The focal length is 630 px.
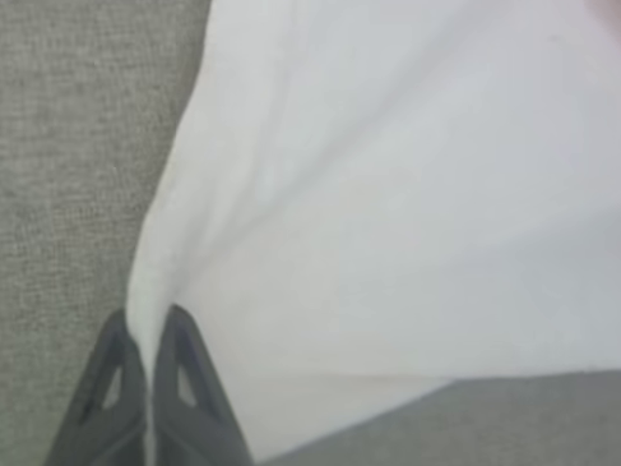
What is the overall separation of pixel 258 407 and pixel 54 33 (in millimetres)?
103

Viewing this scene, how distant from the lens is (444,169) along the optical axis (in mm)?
177

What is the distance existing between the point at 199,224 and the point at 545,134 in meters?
0.100

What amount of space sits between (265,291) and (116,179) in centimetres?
4.5

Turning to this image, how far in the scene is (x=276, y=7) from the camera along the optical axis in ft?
0.551

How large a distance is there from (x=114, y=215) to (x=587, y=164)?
129mm

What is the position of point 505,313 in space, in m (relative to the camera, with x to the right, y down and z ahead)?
(0.051, 0.022, 0.180)

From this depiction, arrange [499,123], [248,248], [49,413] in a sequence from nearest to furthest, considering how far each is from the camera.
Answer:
[49,413] → [248,248] → [499,123]

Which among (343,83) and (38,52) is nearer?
(38,52)

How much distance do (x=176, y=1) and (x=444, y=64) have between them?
7.3 cm

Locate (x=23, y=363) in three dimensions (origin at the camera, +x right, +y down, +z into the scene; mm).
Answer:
(-64, 29, 132)

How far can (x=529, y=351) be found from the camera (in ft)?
0.598

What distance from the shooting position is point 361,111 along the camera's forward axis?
0.171 m

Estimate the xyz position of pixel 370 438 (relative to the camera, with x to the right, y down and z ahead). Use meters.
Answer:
(0.015, 0.052, 0.162)

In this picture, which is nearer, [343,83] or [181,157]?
[181,157]

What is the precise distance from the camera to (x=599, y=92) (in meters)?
0.198

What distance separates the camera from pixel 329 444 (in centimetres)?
15.8

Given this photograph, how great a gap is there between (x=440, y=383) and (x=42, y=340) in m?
0.102

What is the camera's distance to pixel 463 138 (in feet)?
0.591

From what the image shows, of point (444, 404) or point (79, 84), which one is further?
point (444, 404)

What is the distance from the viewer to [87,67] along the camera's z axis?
0.489ft

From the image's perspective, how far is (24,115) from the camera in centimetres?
14.2

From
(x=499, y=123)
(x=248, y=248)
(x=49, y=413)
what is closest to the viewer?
(x=49, y=413)
